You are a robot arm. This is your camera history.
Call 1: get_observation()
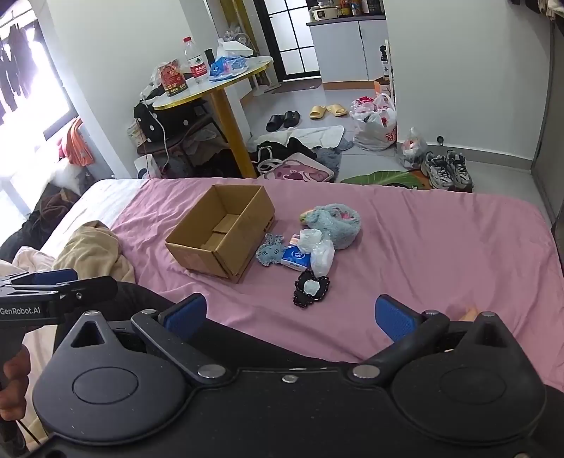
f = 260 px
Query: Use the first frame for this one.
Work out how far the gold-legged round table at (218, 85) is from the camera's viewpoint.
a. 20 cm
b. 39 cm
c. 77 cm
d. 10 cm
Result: c
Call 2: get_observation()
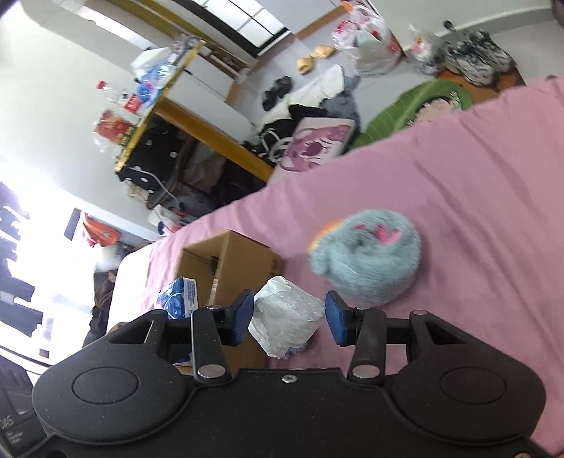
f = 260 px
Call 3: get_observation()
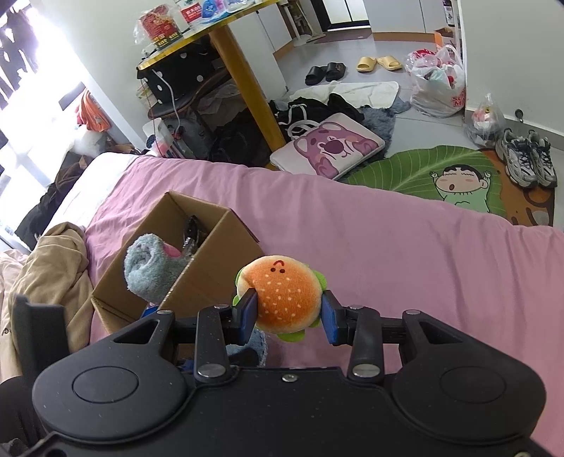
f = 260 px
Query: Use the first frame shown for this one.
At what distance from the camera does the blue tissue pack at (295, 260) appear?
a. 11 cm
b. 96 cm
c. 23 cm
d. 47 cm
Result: d
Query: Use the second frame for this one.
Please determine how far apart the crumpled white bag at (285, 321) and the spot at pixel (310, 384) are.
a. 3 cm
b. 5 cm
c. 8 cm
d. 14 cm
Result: c
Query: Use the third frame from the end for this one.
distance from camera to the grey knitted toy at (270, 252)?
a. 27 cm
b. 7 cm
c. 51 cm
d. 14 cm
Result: c
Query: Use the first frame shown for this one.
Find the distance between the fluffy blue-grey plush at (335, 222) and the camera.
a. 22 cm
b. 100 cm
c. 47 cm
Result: c
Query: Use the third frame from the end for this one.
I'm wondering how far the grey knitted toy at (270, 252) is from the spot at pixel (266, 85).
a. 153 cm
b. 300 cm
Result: b
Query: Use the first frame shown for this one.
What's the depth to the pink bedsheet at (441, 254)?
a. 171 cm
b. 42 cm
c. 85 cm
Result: b
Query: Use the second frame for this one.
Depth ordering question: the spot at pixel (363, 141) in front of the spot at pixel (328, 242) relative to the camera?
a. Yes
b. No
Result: b
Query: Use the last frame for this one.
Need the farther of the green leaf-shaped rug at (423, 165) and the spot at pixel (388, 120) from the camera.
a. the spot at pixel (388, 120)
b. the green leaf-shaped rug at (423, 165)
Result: a
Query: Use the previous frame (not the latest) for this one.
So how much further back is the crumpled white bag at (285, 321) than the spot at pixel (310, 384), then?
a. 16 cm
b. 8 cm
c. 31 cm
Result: b
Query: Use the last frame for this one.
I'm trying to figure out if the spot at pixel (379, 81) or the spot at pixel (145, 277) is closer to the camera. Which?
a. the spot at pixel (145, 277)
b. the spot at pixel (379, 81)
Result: a
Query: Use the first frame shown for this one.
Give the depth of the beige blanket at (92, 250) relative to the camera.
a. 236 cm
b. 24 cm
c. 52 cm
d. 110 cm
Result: c
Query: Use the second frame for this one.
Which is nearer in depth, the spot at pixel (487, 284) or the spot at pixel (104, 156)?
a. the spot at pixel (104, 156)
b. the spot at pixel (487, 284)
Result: b
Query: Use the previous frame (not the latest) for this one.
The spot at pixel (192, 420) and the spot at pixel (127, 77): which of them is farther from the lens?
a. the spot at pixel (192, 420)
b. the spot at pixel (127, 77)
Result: b
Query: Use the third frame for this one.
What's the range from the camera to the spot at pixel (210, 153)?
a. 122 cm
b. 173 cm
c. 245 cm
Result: a
